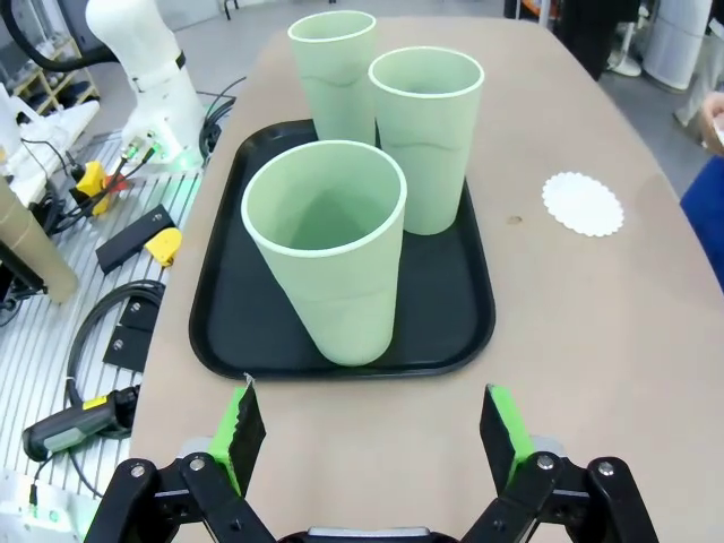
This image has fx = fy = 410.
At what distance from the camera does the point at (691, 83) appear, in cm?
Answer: 207.7 cm
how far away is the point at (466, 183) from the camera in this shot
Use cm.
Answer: 41.1 cm
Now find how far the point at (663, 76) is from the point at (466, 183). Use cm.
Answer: 289.4 cm
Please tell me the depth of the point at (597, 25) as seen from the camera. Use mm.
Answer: 1531 mm
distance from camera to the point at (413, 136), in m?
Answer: 0.287 m
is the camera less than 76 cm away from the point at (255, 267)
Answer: Yes
